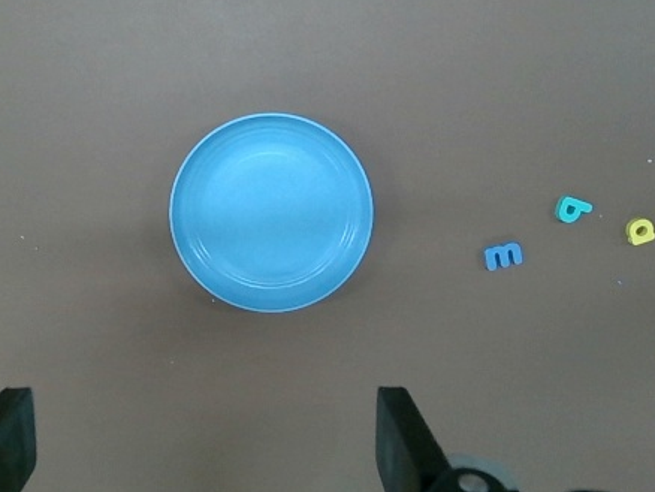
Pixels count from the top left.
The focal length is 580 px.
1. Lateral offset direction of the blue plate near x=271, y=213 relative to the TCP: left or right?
Right
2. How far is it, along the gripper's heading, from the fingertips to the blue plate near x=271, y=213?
42.1 centimeters
